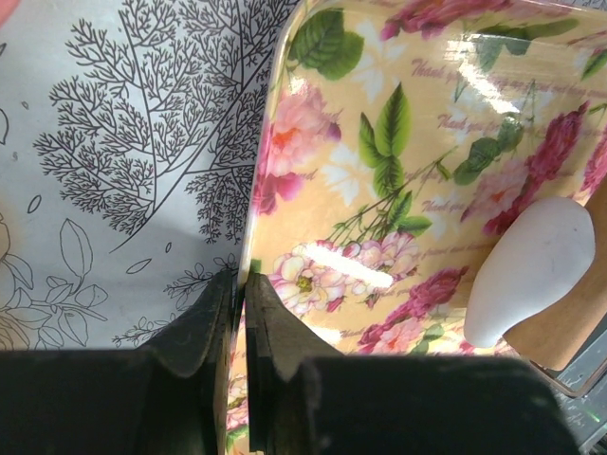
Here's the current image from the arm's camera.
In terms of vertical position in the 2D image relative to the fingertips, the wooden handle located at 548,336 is further down.
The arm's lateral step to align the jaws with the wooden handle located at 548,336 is 149 mm to the right.
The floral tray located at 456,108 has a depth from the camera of 148 mm.
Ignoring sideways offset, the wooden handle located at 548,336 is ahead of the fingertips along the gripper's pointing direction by 6 mm.
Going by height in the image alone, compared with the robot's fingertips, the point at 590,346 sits lower.
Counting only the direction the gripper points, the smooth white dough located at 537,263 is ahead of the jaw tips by 24 mm.
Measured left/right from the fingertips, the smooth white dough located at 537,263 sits 131 mm to the right.
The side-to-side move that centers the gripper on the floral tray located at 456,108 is 78 mm to the right.
